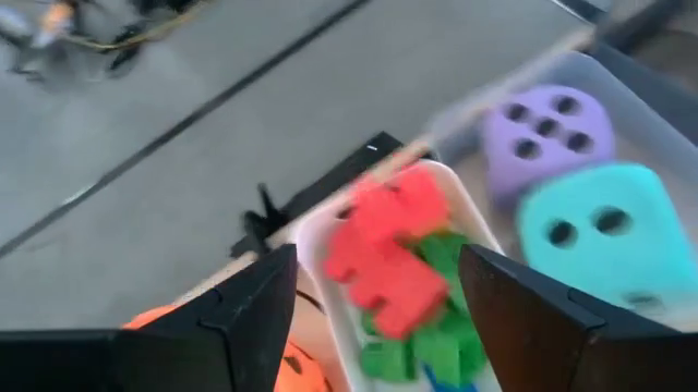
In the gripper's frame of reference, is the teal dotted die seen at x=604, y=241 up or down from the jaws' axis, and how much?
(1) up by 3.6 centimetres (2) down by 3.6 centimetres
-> 2
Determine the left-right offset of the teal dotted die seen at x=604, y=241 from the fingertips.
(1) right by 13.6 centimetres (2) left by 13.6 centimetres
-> 1
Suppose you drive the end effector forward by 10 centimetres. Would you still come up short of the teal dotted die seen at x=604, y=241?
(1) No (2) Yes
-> 1
